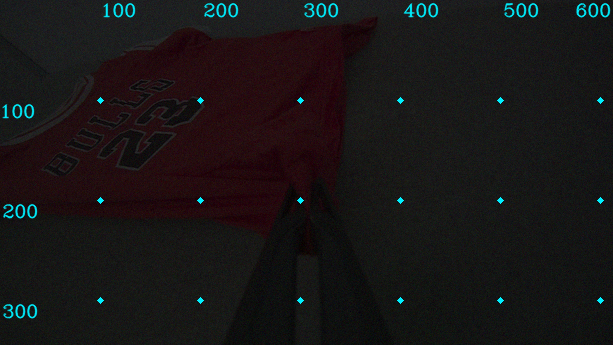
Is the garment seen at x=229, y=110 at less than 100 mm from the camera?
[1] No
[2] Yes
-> 1
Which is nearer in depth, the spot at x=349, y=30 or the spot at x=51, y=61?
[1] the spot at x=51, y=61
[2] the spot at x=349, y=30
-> 2
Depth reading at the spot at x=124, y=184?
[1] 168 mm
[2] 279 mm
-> 1
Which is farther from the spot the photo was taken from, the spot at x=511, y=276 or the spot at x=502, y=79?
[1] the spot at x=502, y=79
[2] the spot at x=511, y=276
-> 1
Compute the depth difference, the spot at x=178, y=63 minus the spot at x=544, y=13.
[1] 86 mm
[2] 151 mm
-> 1
